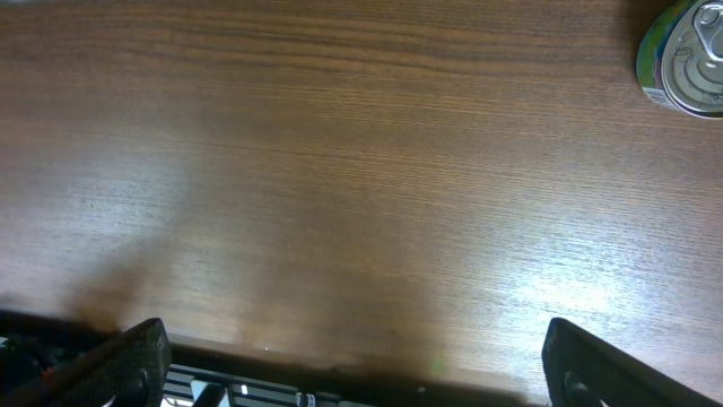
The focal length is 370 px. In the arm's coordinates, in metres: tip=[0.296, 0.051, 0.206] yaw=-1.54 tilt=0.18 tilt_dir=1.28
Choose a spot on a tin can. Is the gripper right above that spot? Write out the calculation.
Tin can: pixel (679, 68)
Going straight down, the gripper lands at: (406, 149)
Gap right in the image ≈ 0.159 m
Gap up in the image ≈ 0.063 m
Image right, in the arm's axes = (cos(yaw), sin(yaw)) = (cos(-1.54), sin(-1.54)) = (0.031, -1.000)
Image up, in the arm's axes = (-sin(yaw), cos(yaw)) = (1.000, 0.031)
Move = gap right × image right + gap up × image up = 0.159 × (0.031, -1.000) + 0.063 × (1.000, 0.031) = (0.068, -0.157) m
New position = tip + move = (0.296, 0.051) + (0.068, -0.157) = (0.364, -0.106) m
Length of the move = √(0.068² + (-0.157)²) = 0.171 m
Lined up (within 0.02 m)? 0.171 ≥ 0.02, so no
